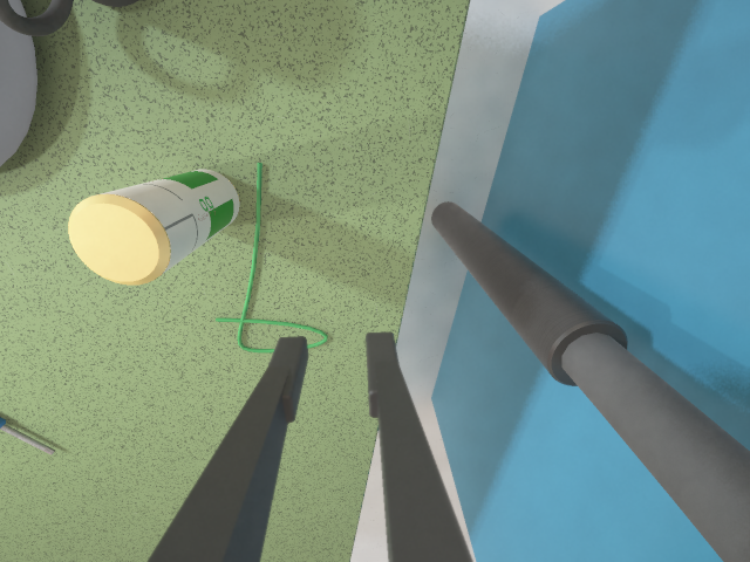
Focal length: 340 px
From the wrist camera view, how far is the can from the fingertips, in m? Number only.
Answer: 0.137
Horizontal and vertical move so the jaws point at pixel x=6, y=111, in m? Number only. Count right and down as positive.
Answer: (-0.262, -0.085)
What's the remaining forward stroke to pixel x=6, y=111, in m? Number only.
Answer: 0.206
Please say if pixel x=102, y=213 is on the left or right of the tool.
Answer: left
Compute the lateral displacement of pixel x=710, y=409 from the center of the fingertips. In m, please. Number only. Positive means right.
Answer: +0.360
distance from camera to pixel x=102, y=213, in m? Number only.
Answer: 0.180
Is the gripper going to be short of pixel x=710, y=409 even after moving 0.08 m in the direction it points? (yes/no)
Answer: Yes
